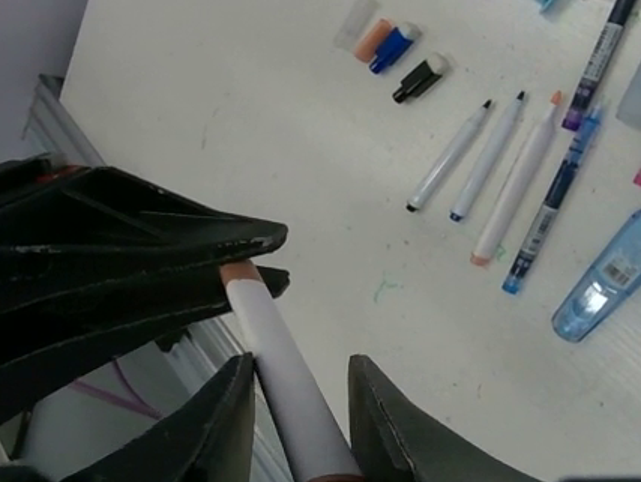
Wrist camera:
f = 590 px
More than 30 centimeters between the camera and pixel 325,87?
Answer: yes
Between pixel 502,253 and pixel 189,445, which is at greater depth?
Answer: pixel 502,253
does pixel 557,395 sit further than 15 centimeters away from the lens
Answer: yes
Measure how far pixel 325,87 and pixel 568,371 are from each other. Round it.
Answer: 26 centimeters
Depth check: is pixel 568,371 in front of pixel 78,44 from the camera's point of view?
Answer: yes
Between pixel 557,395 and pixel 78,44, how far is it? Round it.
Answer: 62 centimeters
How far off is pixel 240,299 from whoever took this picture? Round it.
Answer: 18 centimeters
